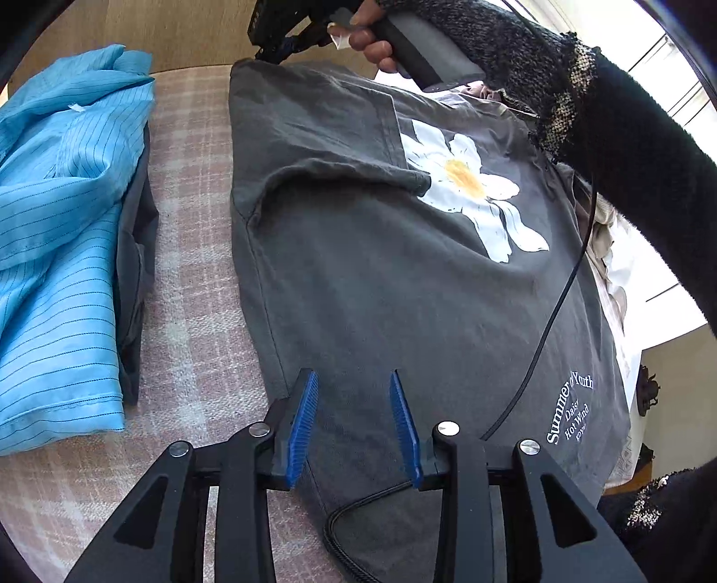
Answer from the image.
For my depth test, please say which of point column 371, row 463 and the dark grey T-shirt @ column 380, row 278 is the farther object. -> the dark grey T-shirt @ column 380, row 278
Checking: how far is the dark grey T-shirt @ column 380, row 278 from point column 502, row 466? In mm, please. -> 125 mm
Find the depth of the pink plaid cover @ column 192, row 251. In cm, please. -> 12.9 cm
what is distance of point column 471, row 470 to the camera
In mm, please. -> 56 mm
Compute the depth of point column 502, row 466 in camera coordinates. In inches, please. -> 2.4 in
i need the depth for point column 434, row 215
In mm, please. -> 203 mm
